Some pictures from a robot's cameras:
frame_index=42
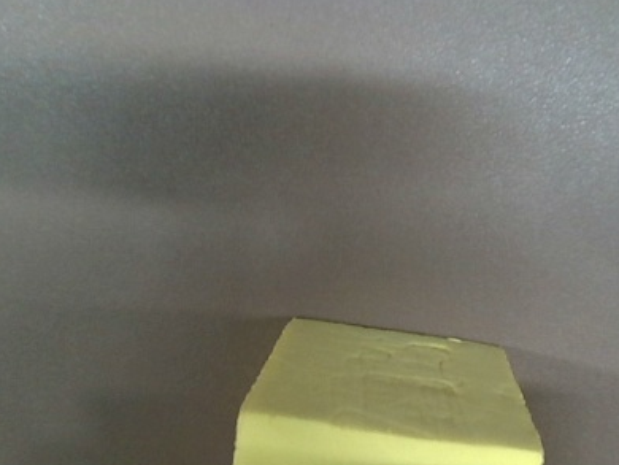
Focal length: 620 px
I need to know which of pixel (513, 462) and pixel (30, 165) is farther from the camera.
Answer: pixel (30, 165)
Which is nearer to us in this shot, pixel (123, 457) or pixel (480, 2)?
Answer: pixel (480, 2)
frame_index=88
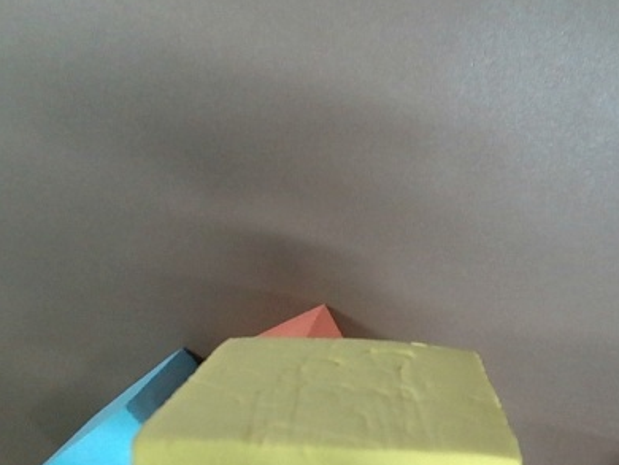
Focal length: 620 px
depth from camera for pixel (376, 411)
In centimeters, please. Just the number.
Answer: 11.0
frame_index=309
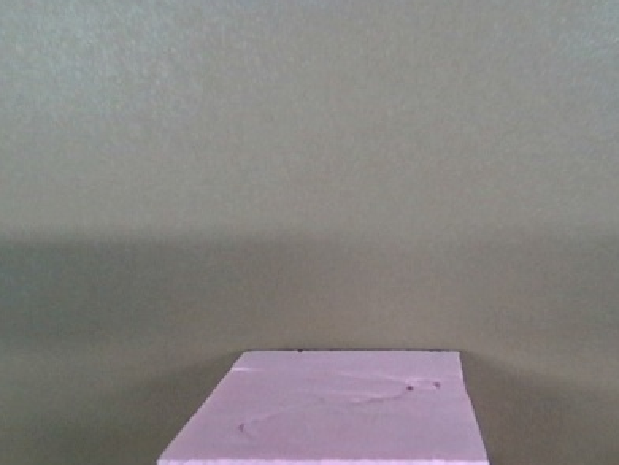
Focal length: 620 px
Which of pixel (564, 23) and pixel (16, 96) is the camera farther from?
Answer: pixel (16, 96)
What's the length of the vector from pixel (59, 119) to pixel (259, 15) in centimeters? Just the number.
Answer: 6.0
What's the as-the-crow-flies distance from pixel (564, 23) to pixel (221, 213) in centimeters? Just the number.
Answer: 10.2
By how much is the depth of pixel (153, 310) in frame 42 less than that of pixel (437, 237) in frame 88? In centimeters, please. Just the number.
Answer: 7.6
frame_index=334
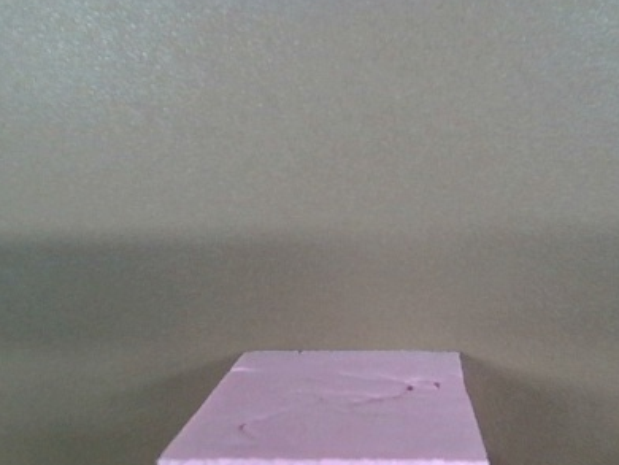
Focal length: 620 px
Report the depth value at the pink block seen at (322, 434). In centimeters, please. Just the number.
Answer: 12.1
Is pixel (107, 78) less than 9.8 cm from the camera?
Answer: no
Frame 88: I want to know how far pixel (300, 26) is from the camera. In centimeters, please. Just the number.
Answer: 25.2
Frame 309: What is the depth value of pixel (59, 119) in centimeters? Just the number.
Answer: 17.3
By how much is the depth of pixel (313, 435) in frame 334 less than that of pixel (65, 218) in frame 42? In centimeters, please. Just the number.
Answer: 6.1
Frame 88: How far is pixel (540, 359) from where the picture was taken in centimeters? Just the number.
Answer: 26.0
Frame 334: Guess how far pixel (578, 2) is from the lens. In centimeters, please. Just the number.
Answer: 14.7
